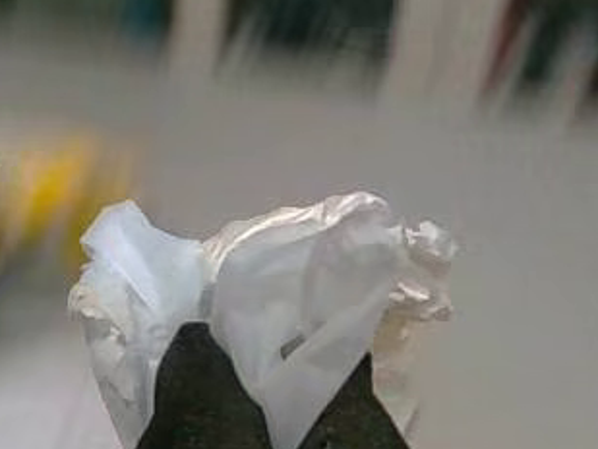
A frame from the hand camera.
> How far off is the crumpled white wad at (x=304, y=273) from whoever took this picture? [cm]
9.2
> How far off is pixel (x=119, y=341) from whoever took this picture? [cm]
10.7
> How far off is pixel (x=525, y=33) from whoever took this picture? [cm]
107.1
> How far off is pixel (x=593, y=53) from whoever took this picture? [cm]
106.5
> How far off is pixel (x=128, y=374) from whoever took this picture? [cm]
10.4
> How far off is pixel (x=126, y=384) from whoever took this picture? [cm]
10.4
